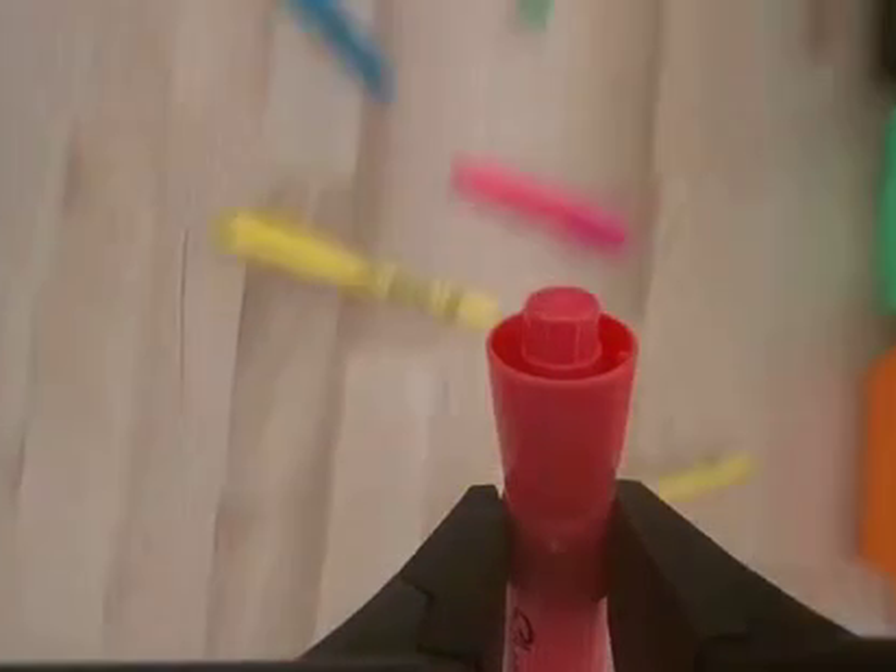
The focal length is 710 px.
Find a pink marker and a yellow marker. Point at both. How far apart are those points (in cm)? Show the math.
Pink marker: at (488, 181), depth ≈ 33.2 cm
Yellow marker: at (275, 244), depth ≈ 32.0 cm
Difference across the image ≈ 10.2 cm
Depth difference = 33.2 − 32.0 = 1.2 cm
Total distance = √(difference across the image² + depth difference²) = √(10.2² + 1.2²) = 10.3 cm
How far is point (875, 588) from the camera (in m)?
0.311
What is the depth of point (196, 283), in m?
0.328
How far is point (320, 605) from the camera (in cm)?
31.2
